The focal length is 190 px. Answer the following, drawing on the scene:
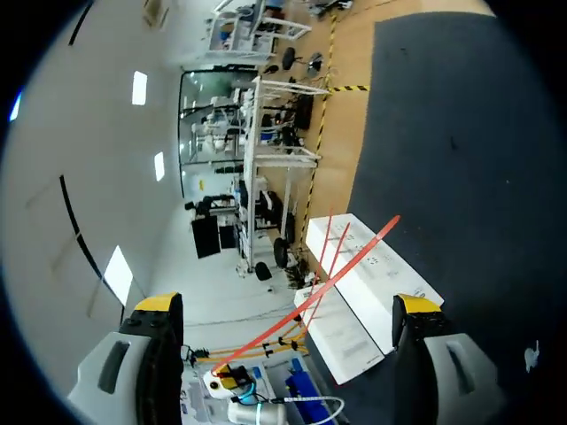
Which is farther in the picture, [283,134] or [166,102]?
[166,102]

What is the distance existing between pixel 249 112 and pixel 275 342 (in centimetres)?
248.4

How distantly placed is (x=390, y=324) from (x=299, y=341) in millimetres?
2006

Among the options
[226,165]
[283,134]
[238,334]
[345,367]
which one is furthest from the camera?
[226,165]

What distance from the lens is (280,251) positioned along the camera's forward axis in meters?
1.834

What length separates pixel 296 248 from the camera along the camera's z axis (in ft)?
9.043

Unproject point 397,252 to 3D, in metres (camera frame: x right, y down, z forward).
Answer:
(0.197, 0.065, 0.292)

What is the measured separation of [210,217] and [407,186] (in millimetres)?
2364

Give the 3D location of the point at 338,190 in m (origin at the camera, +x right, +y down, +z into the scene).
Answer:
(0.472, -0.241, 1.690)

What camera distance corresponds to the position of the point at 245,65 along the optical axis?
13.099ft

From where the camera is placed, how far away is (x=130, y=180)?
2254 millimetres

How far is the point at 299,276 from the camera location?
2.663m

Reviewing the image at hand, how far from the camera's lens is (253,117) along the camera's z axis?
143.5 cm

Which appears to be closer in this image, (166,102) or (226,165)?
(166,102)

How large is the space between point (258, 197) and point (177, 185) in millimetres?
3305

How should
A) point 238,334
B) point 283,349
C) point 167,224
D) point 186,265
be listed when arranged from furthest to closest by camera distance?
point 167,224, point 186,265, point 238,334, point 283,349

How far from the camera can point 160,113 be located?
126.41 inches

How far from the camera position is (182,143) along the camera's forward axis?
4757 mm

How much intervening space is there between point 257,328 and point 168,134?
516.6cm

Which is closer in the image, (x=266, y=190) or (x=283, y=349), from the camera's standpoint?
(x=283, y=349)

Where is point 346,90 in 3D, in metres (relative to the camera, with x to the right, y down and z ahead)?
(0.518, -1.116, 1.322)

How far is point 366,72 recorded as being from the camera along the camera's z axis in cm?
105.3

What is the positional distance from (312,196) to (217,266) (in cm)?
226.6
